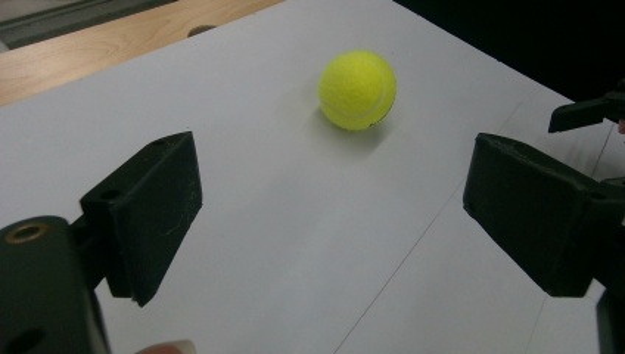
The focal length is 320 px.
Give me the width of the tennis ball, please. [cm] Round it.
approx. 6 centimeters
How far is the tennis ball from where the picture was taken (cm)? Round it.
approx. 25 centimeters
